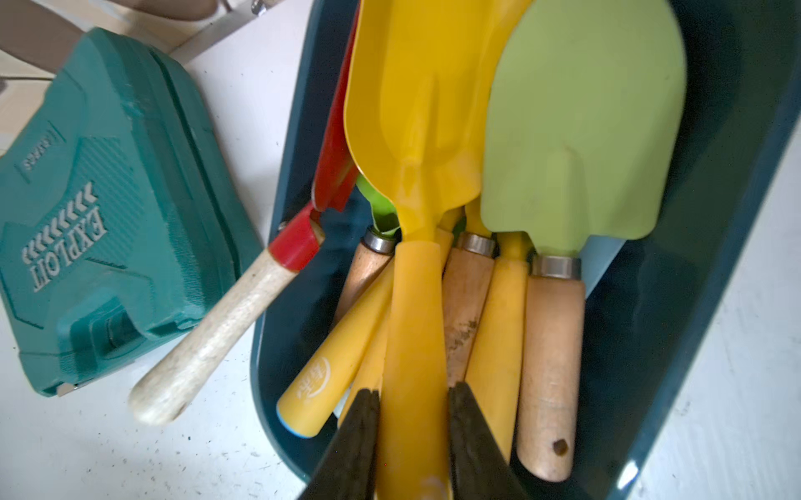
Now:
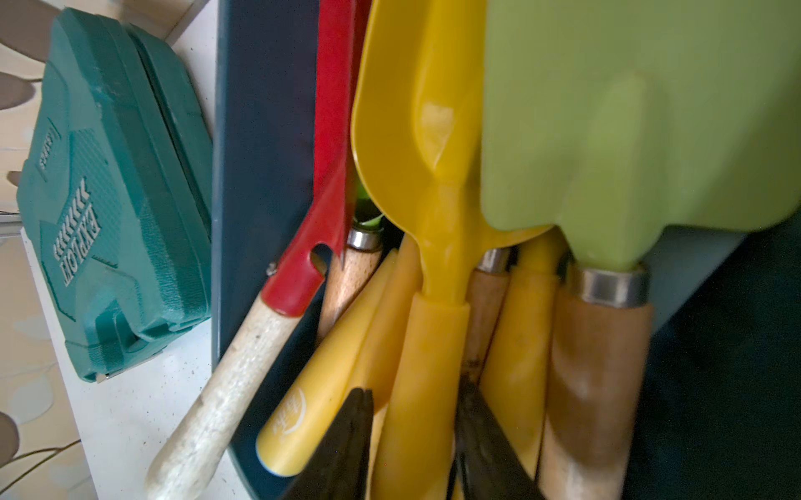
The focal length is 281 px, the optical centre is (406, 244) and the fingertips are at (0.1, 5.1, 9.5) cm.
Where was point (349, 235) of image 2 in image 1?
[372, 240]
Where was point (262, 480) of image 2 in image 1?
[291, 438]
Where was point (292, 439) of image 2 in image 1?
[316, 401]
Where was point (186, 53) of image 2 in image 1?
[199, 74]
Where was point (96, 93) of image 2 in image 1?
[128, 107]
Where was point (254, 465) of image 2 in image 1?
[284, 426]
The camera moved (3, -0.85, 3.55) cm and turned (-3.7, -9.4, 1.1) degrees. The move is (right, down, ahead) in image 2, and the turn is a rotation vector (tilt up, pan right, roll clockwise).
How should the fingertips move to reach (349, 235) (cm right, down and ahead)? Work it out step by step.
Match in image 1: (372, 240)
Lens distortion: small
With the camera's turn undone = (372, 240) rotated by (3.7, 9.4, -1.1) degrees = (418, 222)
Disparity in x = 418 - 349 = 69 px
Pixels from centre = 418 - 406 = 12 px
Depth = (focal length × move right - pixels from centre × move ahead) / disparity = (281 × 3 - 12 × 3.55) / 69 = (843 - 42.6) / 69 = 800.4 / 69 = 11.6 cm
Right of the camera = (x - centre x) × depth / focal length = (349 - 406) × 11.6 / 281 = -2.4 cm
Down from the camera = (y - centre y) × depth / focal length = (235 - 244) × 11.6 / 281 = -0.4 cm
Offset = (right, down, depth) - fingertips = (-2.4, -0.4, 11.6) - (0.1, 5.1, 9.5) = (-2.5, -5.5, 2.1) cm
Between the fingers? no
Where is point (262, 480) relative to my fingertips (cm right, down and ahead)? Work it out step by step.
Match in image 1: (291, 438)
Lens distortion: small
With the camera's turn undone = (291, 438) rotated by (3.7, 9.4, -1.1) degrees = (348, 405)
Disparity in x = 348 - 262 = 86 px
Pixels from centre = 348 - 406 = -58 px
Depth = (focal length × move right - pixels from centre × move ahead) / disparity = (281 × 3 - (-58) × 3.55) / 86 = (843 - (-205.9)) / 86 = 1048.9 / 86 = 12.2 cm
Right of the camera ≈ -6.3 cm
Down from the camera ≈ 9.6 cm
Offset = (right, down, depth) - fingertips = (-6.3, 9.6, 12.2) - (0.1, 5.1, 9.5) = (-6.4, 4.5, 2.7) cm
Between the fingers? no
